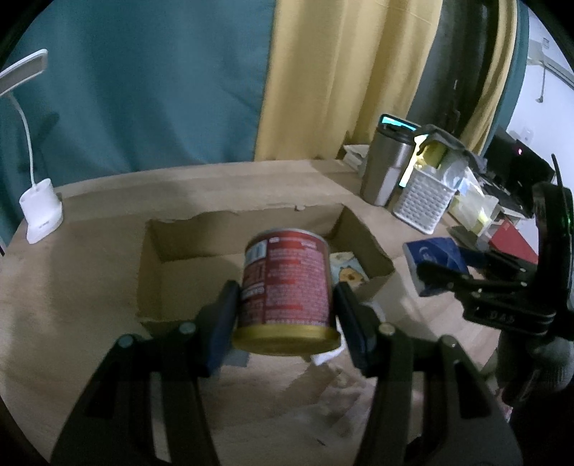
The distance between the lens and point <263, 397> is 16 centimeters.
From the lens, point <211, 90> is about 35 centimeters away.
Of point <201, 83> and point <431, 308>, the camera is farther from point <201, 83>.
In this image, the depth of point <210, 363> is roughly 6 centimeters.
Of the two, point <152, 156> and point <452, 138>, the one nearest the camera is point <452, 138>.
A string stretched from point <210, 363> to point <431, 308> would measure 32 centimeters.
